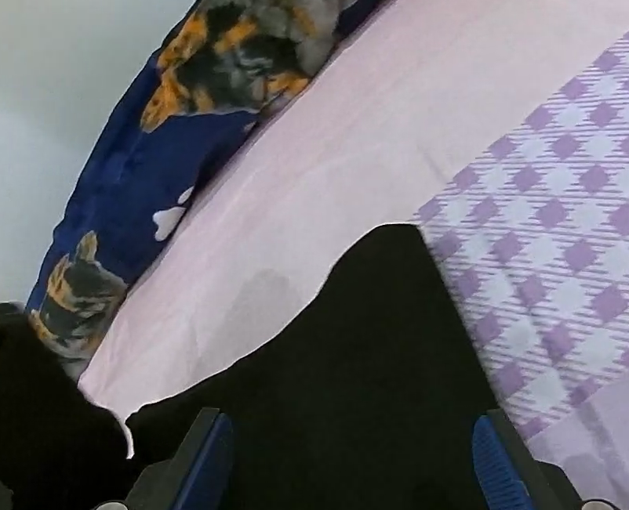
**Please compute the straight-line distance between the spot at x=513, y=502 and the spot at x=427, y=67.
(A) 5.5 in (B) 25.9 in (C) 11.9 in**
C

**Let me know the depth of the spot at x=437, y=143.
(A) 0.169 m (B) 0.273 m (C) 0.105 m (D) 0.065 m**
B

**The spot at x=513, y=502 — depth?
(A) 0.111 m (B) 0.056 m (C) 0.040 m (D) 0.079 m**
D

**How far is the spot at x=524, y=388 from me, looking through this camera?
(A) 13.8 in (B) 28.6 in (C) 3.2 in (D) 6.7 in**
D

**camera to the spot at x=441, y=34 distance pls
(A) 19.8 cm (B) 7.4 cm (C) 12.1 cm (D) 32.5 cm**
D

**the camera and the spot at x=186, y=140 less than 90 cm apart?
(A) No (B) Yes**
B

